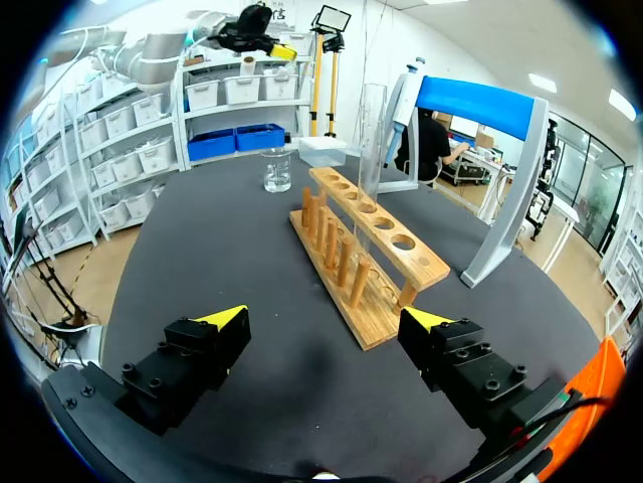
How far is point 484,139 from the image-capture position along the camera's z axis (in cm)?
230.8

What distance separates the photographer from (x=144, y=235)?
292 millimetres

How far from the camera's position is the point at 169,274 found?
231 millimetres

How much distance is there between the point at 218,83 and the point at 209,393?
6.367 ft

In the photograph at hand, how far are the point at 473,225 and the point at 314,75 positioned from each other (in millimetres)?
1699

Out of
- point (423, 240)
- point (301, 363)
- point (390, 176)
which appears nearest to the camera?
point (301, 363)

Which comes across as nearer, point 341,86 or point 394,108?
point 394,108

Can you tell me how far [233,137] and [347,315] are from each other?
1.712 m

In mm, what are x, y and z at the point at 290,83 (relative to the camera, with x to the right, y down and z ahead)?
(-291, -1269, 1429)

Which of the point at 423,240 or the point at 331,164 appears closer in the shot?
the point at 423,240

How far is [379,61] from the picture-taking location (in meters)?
1.990

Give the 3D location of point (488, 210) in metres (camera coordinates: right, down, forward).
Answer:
(1.405, -0.207, 1.423)

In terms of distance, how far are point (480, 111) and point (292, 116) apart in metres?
2.291

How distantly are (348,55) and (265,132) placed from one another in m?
1.493

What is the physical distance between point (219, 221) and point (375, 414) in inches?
13.96

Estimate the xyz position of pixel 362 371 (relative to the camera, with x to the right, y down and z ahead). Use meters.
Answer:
(0.032, 0.121, 0.158)

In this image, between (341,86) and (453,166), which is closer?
(341,86)

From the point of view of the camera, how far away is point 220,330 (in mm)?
73

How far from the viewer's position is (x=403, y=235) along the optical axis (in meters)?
0.182

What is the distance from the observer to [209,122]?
68.61 inches

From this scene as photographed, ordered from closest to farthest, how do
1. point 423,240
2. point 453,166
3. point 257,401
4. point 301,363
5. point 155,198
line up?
point 257,401 → point 301,363 → point 423,240 → point 155,198 → point 453,166

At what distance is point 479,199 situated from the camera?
246.3 centimetres

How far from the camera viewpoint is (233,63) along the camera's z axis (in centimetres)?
117.8
